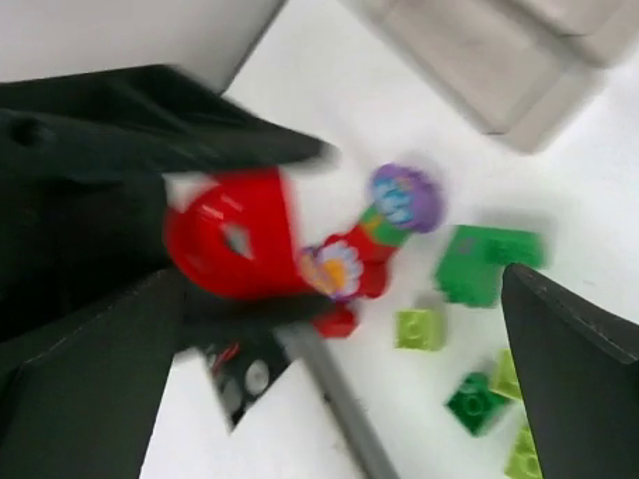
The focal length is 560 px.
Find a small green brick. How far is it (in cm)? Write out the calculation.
Position in the image: (419, 327)
Edges: (396, 330), (444, 330)
Span in pixels = 444 − 396 = 48 px
True span ≈ 3.7 cm
Distance from the camera = focal length × true span / span in pixels = 560 × 3.7 / 48 = 43.2 cm
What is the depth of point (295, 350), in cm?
53.2
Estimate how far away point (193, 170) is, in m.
0.16
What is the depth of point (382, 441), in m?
0.45
